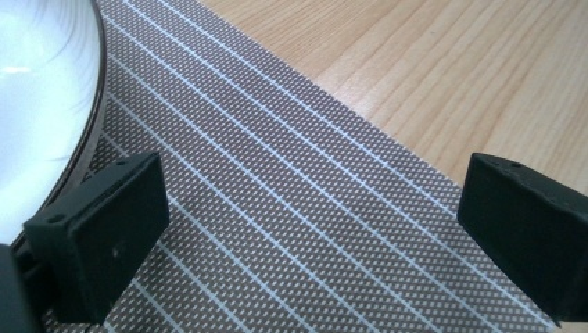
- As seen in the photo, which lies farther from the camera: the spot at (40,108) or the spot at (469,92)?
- the spot at (469,92)
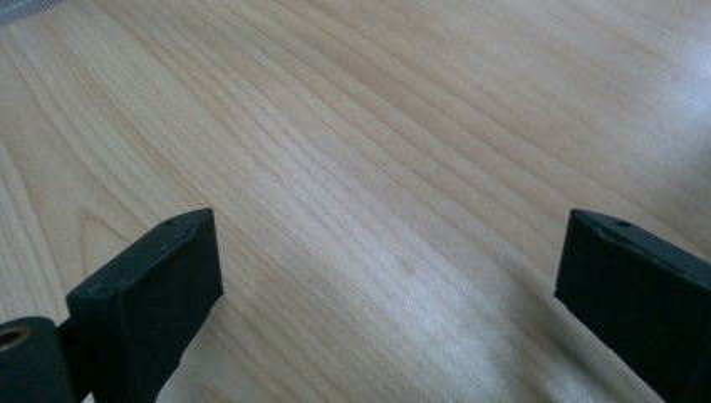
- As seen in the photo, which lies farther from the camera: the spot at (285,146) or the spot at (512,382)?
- the spot at (285,146)
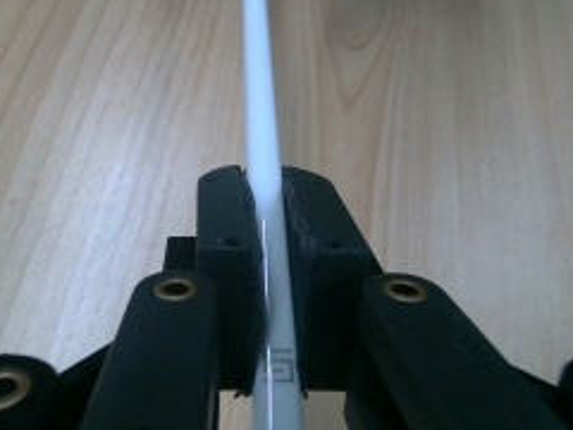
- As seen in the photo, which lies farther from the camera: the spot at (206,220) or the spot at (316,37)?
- the spot at (316,37)
